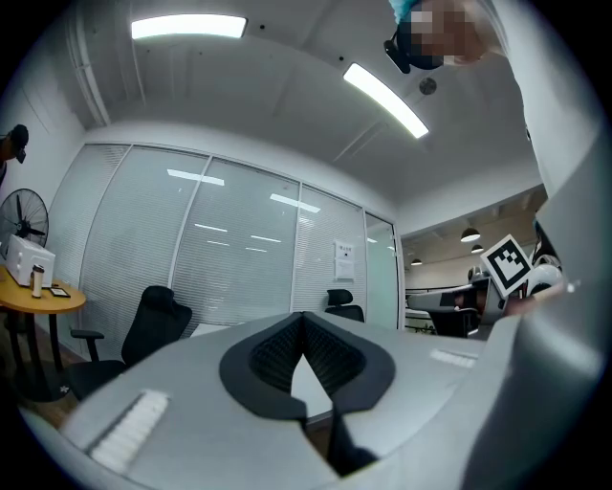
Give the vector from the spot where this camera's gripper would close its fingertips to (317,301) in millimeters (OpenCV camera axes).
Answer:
(142, 575, 1374)

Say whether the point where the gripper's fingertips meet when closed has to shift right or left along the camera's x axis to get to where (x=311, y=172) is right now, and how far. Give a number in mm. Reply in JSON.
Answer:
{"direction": "right", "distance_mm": 95}

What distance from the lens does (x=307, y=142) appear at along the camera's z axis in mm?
2043

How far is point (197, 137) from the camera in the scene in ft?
4.119

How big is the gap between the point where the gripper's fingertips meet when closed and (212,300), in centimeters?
128.9

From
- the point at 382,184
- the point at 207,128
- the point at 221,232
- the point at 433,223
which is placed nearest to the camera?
the point at 221,232

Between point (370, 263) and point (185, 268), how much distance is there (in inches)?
88.31

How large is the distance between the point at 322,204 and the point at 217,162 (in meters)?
1.356

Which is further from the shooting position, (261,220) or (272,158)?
(272,158)

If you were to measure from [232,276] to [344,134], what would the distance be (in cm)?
271.5

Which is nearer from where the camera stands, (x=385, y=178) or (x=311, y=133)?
(x=311, y=133)

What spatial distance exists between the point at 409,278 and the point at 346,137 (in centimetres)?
551.7

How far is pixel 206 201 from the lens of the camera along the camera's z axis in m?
1.197

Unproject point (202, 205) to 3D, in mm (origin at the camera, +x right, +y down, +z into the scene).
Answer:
(-958, -362, 1174)

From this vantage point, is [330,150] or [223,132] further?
[330,150]

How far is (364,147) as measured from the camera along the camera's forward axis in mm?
2320

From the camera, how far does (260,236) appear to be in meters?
1.370

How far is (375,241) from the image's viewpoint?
223.0 cm

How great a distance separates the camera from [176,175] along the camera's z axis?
1.088 m

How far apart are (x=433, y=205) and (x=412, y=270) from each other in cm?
386.8

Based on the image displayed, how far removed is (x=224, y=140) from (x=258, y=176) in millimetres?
694

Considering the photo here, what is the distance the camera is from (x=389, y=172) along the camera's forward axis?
2.773 meters

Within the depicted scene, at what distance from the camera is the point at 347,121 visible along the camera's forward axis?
1.875m

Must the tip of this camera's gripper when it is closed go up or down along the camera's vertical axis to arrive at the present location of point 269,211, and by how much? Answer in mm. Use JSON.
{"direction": "up", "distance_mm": 386}

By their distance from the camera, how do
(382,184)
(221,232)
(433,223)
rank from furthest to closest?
(382,184) > (433,223) > (221,232)

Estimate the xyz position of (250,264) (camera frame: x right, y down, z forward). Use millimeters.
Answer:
(-493, 192, 1266)

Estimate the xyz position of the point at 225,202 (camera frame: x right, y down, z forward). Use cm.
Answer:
(-76.8, -40.3, 128.0)
